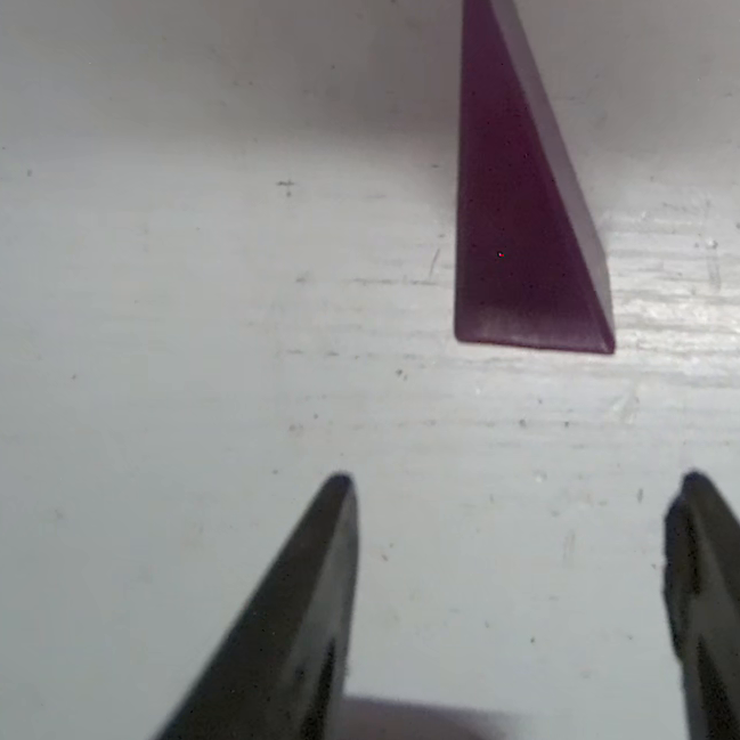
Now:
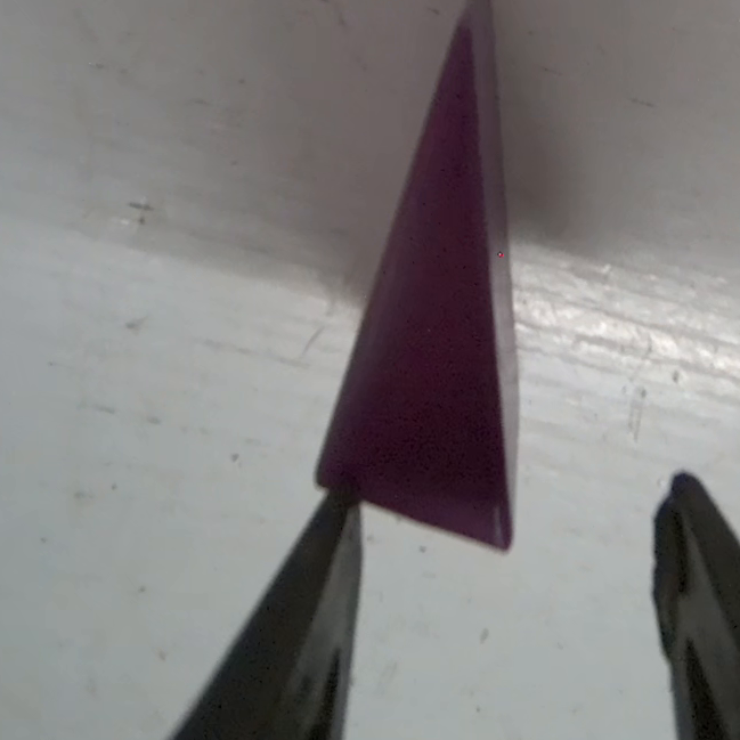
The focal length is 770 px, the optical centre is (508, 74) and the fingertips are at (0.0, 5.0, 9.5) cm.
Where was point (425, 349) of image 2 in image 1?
[504, 204]
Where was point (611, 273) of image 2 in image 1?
[657, 147]
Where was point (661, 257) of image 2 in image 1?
[694, 122]
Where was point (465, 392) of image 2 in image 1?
[545, 233]
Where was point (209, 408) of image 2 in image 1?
[371, 336]
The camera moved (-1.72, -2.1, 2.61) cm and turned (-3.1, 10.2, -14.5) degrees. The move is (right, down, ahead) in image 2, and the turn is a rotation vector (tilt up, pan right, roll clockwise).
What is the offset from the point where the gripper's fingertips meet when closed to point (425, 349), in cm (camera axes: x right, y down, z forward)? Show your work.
Same point in image 1: (504, 204)
Lens distortion: small
Corrected for the turn = (504, 204) rotated by (3.1, -10.2, 14.5) degrees = (339, 141)
Disparity in y = 141 - 349 = -208 px
Pixels from centre = 141 - 74 = 67 px
Depth = (focal length · move down - pixels from centre · move ahead) / disparity = (770 · (-2.1) - 67 · 2.61) / (-208) = (-1617 - 174.87) / (-208) = -1791.87 / (-208) = 8.6 cm
Right of the camera ≈ -0.9 cm
Down from the camera ≈ 2.9 cm
From the fingertips = (right, down, depth) - fingertips = (-0.9, 2.9, 8.6) - (0.0, 5.0, 9.5) = (-0.9, -2.1, -0.9) cm
Would closing now pinch that exact spot? no
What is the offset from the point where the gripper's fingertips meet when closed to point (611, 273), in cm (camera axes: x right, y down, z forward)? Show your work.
Same point in image 1: (657, 147)
Lens distortion: small
Corrected for the turn = (657, 147) rotated by (3.1, -10.2, 14.5) degrees = (502, 122)
Disparity in y = 122 - 273 = -151 px
Pixels from centre = 122 - 74 = 48 px
Depth = (focal length · move down - pixels from centre · move ahead) / disparity = (770 · (-2.1) - 48 · 2.61) / (-151) = (-1617 - 125.28) / (-151) = -1742.28 / (-151) = 11.5 cm
Right of the camera ≈ 1.5 cm
Down from the camera ≈ 2.8 cm
From the fingertips = (right, down, depth) - fingertips = (1.5, 2.8, 11.5) - (0.0, 5.0, 9.5) = (1.5, -2.2, 2.0) cm
Would closing now pinch that exact spot? no
